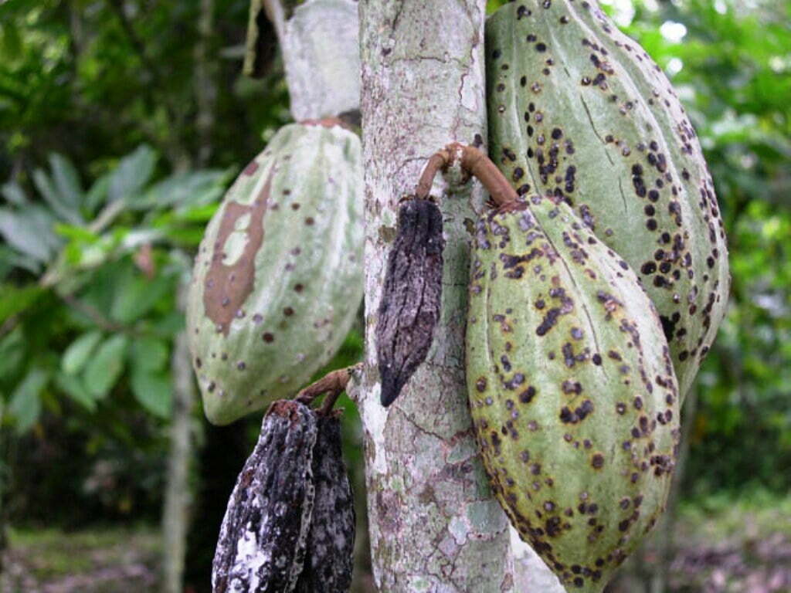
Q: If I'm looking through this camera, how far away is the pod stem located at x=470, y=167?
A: 57.9 cm
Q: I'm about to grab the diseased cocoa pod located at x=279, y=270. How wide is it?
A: 9.5 cm
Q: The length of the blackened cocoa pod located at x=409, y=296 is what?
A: 7.9 cm
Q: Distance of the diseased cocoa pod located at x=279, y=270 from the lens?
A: 79.6 cm
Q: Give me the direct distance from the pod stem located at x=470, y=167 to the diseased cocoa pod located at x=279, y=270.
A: 24.0 cm
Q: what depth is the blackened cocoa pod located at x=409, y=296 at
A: 55.1 cm
